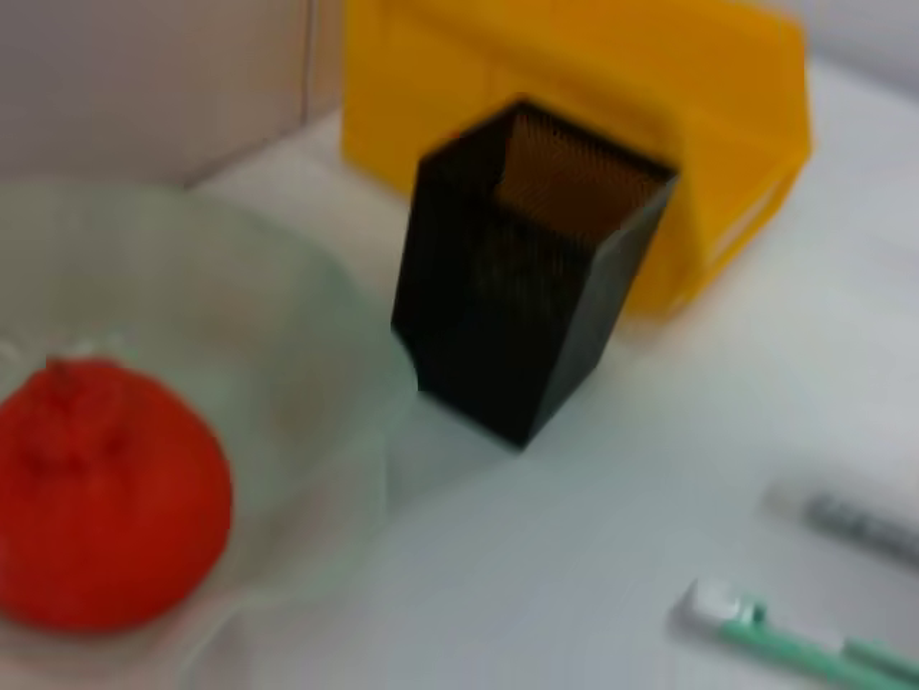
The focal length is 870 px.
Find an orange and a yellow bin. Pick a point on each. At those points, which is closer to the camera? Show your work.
Orange: pixel (98, 495), depth ≈ 24.7 cm
Yellow bin: pixel (631, 115), depth ≈ 34.8 cm
Depths: 24.7 < 34.8
Answer: orange
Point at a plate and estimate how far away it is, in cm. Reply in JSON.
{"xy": [287, 345], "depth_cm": 33.9}
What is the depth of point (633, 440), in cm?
36.9
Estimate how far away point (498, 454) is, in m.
0.35
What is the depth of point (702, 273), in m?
0.38
